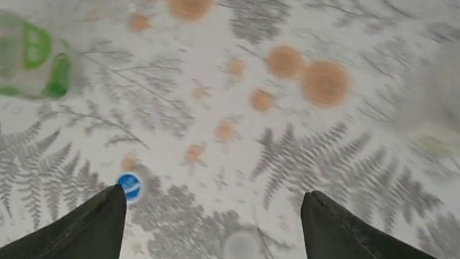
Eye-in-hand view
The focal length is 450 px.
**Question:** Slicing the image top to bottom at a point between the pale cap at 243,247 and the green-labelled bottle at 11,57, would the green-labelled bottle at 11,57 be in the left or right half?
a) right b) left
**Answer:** b

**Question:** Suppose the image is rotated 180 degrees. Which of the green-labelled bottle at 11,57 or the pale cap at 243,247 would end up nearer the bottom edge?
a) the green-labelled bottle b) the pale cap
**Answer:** a

